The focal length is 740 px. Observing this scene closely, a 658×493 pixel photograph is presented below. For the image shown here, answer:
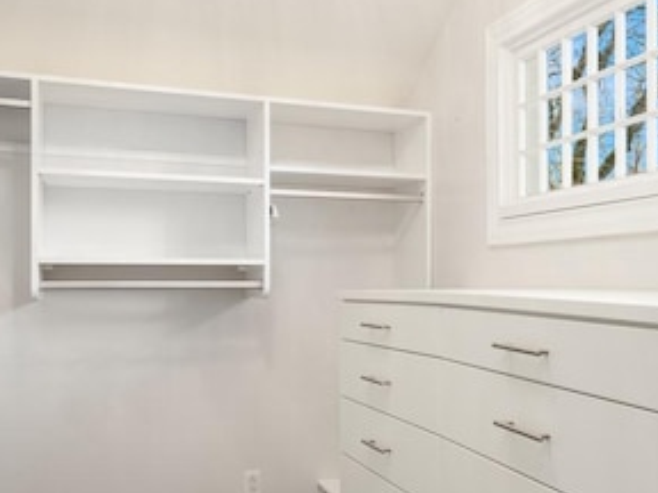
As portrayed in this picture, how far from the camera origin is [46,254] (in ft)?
9.18

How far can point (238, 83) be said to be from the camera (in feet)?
10.3

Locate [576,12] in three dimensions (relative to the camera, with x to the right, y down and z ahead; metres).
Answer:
(0.79, -0.75, 2.31)

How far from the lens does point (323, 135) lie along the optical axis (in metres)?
3.29

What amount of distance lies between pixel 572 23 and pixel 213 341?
1.85 meters

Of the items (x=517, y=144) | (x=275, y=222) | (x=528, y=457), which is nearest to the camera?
(x=528, y=457)

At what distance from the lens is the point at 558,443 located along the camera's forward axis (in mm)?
1346

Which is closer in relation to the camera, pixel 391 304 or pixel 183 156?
pixel 391 304

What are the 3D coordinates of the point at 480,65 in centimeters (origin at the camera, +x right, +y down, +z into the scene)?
(59, -70, 280)

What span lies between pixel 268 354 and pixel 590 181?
1546mm

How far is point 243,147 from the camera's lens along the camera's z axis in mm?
3119

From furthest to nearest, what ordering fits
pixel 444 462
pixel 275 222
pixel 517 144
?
pixel 275 222 → pixel 517 144 → pixel 444 462

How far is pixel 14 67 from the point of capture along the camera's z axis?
2.89 m

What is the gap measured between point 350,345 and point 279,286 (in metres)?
0.88

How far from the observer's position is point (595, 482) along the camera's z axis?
4.09 ft

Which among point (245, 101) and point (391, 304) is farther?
point (245, 101)

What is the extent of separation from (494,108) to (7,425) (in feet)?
7.15

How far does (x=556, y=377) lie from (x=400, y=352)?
0.70 m

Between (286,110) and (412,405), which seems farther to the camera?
(286,110)

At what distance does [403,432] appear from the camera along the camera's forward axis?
6.59 ft

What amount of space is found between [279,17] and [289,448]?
180 cm

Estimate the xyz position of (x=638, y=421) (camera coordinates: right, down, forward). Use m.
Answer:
(0.50, 0.28, 1.15)

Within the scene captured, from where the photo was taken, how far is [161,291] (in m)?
3.05
